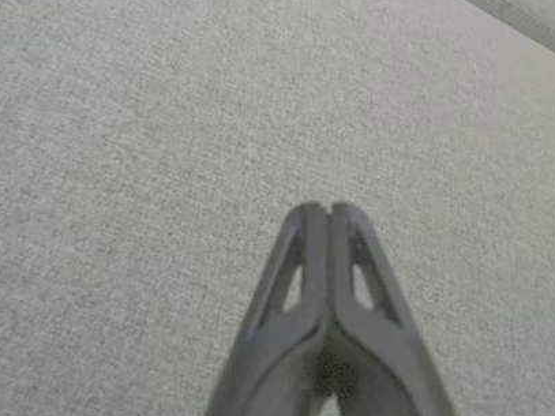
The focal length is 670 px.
In the depth comparison of the spot at pixel column 280, row 123 and the spot at pixel column 194, row 359, the closer one is the spot at pixel column 194, row 359.
In the depth comparison of the spot at pixel column 53, row 71 and the spot at pixel column 276, row 403, the closer one is the spot at pixel column 276, row 403.
In the depth comparison of the spot at pixel column 168, row 304 and the spot at pixel column 431, row 242, the closer one is the spot at pixel column 168, row 304.
The scene depth at the spot at pixel column 257, row 388 is 7.4 cm.
From the spot at pixel column 280, row 123 to the spot at pixel column 53, row 71 it is 9.5 cm.
